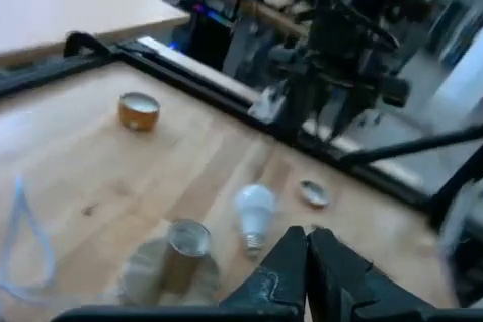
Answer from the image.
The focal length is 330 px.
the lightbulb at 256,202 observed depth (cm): 43.0
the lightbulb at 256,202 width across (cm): 4.5
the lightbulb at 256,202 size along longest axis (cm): 7.4
